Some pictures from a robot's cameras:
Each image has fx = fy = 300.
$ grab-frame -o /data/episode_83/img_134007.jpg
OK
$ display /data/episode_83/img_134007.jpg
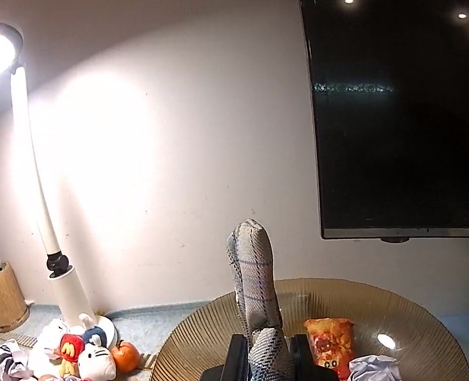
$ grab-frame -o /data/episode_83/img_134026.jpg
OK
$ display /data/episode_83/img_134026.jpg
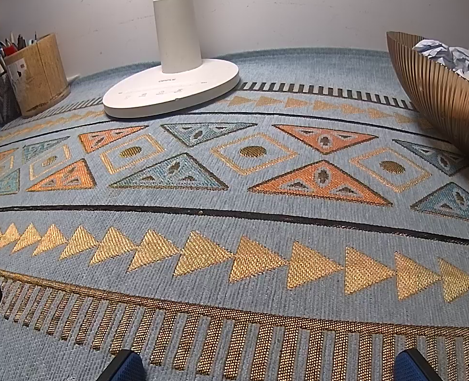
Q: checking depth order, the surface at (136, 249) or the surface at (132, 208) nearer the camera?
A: surface at (136, 249)
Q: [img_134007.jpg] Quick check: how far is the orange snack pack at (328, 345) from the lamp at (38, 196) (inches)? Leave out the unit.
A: 16.3
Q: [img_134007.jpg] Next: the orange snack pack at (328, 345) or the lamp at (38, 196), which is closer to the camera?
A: orange snack pack
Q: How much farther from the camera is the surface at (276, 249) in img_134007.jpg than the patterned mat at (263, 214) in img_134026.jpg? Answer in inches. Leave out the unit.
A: 7.9
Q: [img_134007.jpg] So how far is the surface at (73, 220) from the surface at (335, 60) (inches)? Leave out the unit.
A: 16.5
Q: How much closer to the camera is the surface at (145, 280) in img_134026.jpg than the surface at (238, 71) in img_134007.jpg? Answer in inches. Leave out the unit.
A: 7.8
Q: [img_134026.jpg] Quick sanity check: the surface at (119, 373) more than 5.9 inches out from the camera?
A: No
